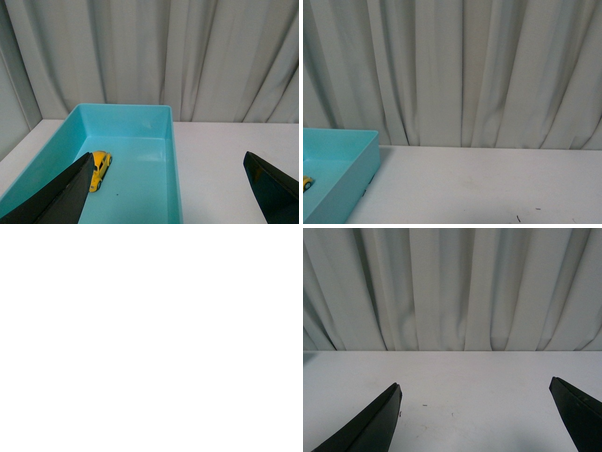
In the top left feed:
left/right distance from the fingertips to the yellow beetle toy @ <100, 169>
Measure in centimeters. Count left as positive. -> 10.5
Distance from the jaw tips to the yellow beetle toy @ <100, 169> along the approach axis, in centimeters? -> 18.6
